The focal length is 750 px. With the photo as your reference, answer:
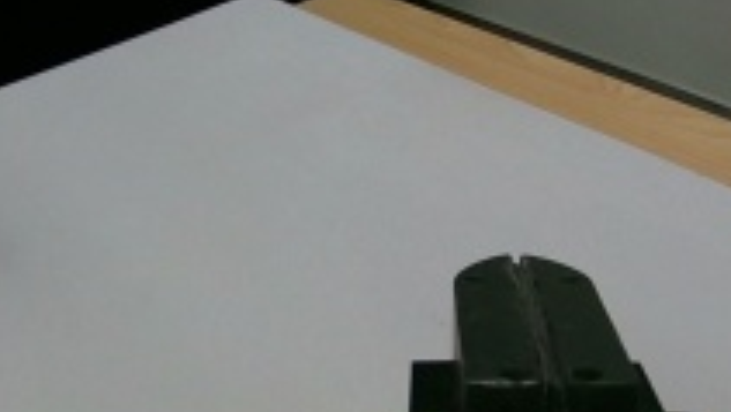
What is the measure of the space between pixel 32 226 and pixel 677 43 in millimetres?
1334

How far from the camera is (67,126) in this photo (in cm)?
49.1

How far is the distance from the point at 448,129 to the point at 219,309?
18.0cm

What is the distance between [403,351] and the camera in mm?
311

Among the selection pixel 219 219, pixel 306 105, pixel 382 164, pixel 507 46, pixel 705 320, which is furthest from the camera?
pixel 507 46

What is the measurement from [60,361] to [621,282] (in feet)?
0.805

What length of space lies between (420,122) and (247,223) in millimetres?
128

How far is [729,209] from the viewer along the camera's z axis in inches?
14.24

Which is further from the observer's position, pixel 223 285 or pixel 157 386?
pixel 223 285

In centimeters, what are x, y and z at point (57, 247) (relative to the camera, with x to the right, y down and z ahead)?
(-15.2, 2.2, 39.1)

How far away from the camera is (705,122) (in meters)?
0.466

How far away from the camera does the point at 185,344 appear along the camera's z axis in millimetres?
327

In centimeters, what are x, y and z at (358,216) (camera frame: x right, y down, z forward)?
(-0.3, 0.6, 38.9)

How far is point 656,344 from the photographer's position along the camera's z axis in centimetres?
29.7

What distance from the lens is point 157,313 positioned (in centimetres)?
34.5

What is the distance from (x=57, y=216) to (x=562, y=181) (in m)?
0.267

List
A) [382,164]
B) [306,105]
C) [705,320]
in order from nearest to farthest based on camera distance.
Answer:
[705,320]
[382,164]
[306,105]

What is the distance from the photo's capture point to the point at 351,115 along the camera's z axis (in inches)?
18.57

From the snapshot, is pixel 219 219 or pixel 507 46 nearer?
pixel 219 219

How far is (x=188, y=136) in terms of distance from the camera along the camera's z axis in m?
0.468

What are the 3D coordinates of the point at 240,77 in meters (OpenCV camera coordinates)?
(-0.081, -0.085, 0.524)

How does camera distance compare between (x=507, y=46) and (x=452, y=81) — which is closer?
(x=452, y=81)

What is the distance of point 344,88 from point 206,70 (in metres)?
0.103
